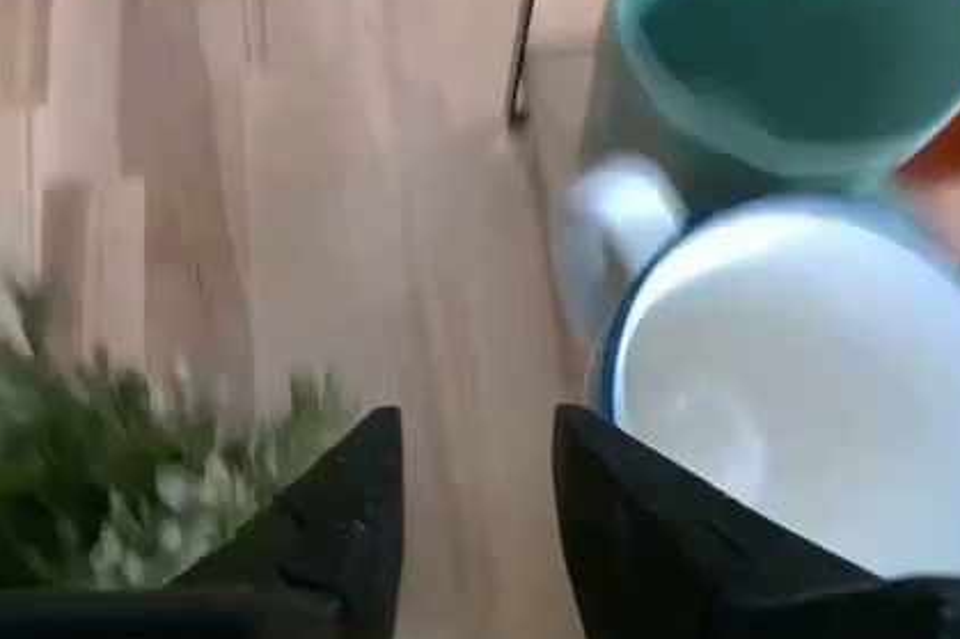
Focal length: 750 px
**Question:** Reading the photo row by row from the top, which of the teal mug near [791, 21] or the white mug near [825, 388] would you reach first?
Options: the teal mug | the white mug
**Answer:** the teal mug

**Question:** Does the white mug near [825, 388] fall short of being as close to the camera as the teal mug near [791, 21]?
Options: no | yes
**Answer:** no

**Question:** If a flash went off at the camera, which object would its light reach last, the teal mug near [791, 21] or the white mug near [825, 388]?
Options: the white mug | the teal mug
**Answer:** the teal mug

